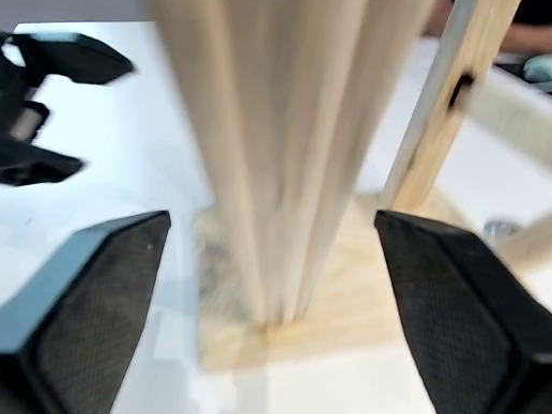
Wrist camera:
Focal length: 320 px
Estimate depth: the spot at x=399, y=273.
9.0 cm
How far away from the viewer does the spot at x=391, y=266 sit?
9.4 cm
How far is the spot at x=469, y=319 from me, looking through this camera?
6.1 cm
